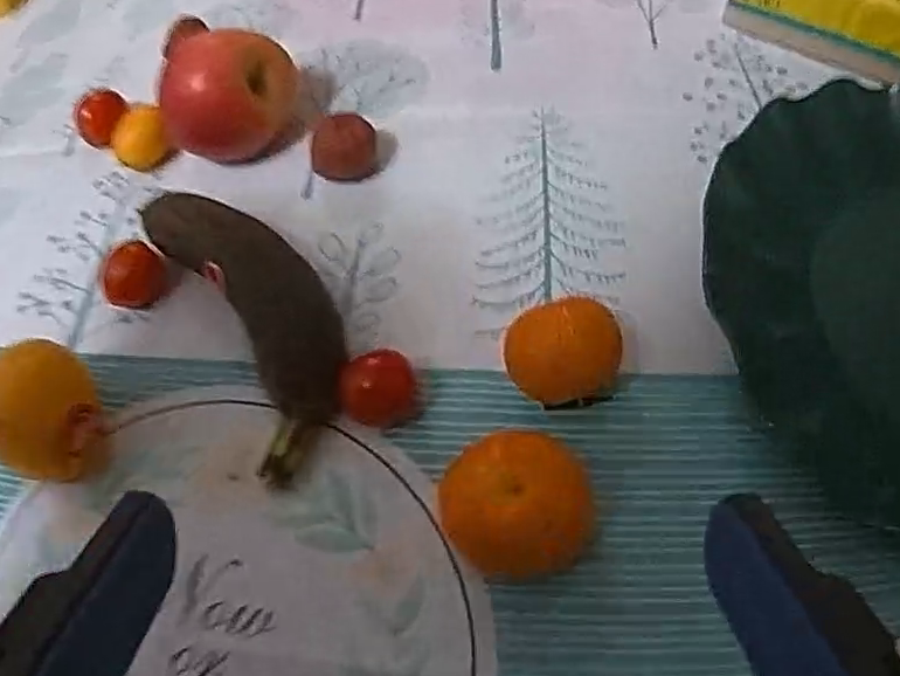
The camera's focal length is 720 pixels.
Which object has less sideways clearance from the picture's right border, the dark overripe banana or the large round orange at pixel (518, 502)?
the large round orange

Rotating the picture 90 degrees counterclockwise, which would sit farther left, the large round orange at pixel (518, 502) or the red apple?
the red apple

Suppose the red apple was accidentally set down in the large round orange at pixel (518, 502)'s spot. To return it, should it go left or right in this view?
left

